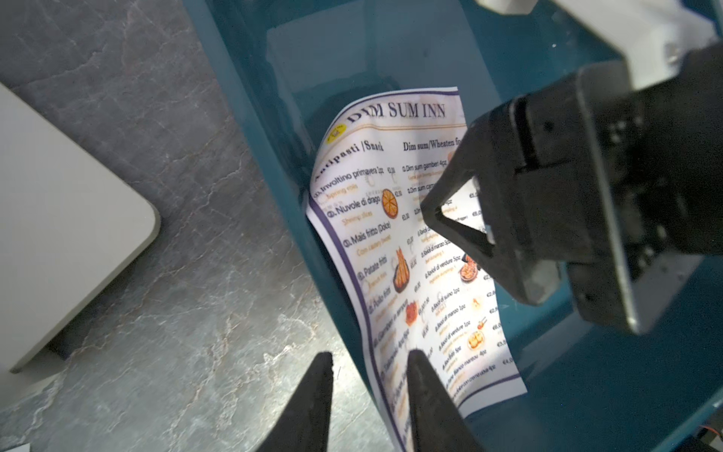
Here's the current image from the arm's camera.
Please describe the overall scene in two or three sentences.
A curved sheet printed with the heading "DIM SUM INN", lines of text and small food illustrations lies inside a teal-blue container. A black gripper extends over it from the right, and further dark fingers appear at the bottom edge. The container rests on a grey, marble-patterned surface, with a pale object with a rounded corner on the left.
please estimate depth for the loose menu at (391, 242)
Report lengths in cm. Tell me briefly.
Around 12.9 centimeters.
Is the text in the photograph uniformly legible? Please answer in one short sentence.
No, the large heading is readable, but much of the smaller text is soft and difficult to read.
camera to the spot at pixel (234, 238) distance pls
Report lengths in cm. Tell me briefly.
Somewhere near 16.4 centimeters.
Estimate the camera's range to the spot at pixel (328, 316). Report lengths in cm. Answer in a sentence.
It's roughly 17.4 centimeters from the lens.
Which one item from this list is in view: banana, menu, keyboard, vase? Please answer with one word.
Menu
